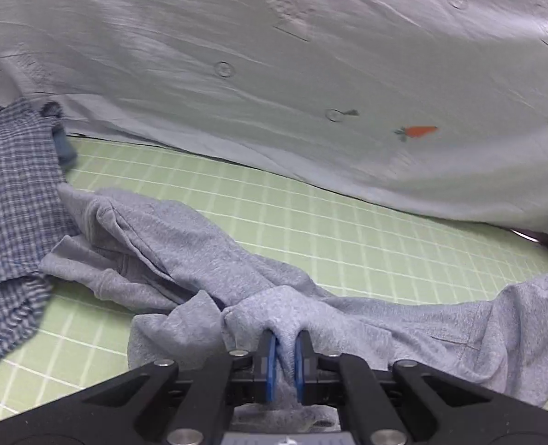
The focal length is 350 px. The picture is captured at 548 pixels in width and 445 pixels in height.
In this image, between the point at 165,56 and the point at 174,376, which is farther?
the point at 165,56

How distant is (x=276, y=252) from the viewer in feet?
1.496

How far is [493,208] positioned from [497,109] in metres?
0.235

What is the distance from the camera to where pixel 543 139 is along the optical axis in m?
0.472

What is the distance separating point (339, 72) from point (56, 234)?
455 millimetres

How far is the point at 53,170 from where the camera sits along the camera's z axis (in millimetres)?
417

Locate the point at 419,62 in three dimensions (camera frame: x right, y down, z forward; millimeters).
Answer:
(211, -241, 434)

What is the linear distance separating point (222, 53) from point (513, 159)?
21.44 inches

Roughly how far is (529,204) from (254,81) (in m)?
0.600

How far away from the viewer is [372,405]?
6.7 cm

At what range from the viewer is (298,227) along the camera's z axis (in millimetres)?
506

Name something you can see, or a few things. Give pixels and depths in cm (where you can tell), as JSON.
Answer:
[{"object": "green grid mat", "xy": [333, 234], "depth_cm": 51.1}, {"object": "grey sweatshirt", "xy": [213, 263]}]

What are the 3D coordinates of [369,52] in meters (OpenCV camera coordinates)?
(0.136, -0.249, 0.440)

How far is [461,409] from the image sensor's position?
2.32 inches

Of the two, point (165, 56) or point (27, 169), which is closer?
point (27, 169)

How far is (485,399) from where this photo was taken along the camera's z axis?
0.209ft

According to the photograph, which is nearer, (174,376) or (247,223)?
(174,376)

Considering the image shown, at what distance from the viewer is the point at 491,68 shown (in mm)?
410
